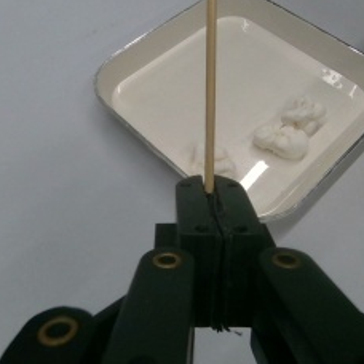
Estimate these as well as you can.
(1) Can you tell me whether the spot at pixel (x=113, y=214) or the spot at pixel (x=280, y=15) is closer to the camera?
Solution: spot at pixel (x=113, y=214)
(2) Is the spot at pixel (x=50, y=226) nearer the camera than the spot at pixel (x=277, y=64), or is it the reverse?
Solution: spot at pixel (x=50, y=226)
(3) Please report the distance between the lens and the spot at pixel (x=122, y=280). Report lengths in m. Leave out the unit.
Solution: 0.175
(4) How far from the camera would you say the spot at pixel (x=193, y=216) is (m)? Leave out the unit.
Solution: 0.088
